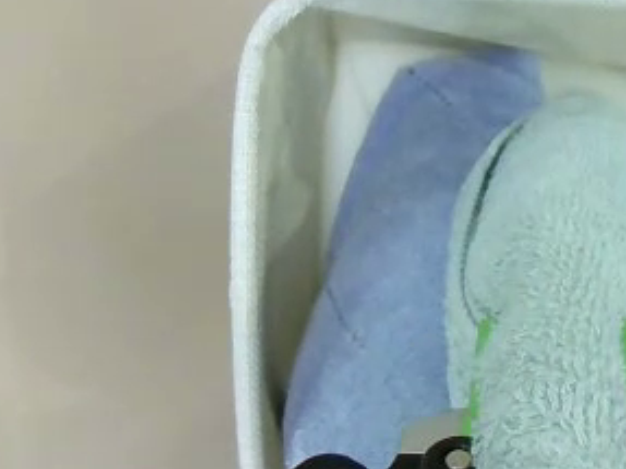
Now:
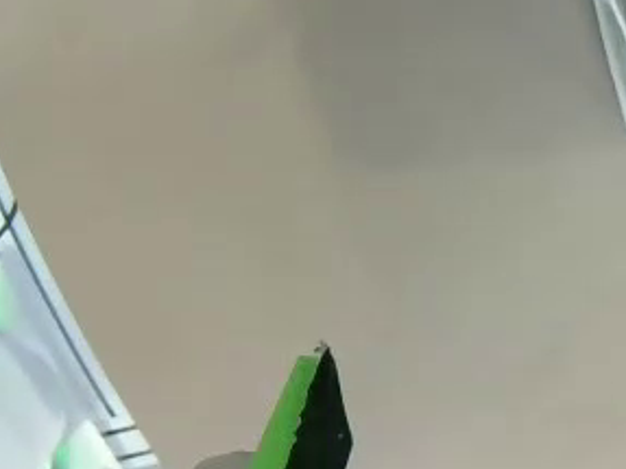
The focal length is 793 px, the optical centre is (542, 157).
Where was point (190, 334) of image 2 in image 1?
out of view
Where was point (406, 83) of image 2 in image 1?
out of view
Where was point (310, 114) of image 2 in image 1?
out of view
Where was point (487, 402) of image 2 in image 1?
out of view
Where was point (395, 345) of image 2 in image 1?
out of view
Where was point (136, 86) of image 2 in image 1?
out of view
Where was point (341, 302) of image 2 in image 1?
out of view
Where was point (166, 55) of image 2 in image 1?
out of view
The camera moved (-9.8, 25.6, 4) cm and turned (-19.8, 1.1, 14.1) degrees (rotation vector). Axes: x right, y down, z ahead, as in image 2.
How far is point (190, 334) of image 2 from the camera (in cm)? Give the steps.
In image 1: out of view, so can't triangulate
Depth by eye ≈ 42.4 cm
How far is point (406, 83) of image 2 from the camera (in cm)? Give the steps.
In image 1: out of view, so can't triangulate
Depth by eye ≈ 40.5 cm
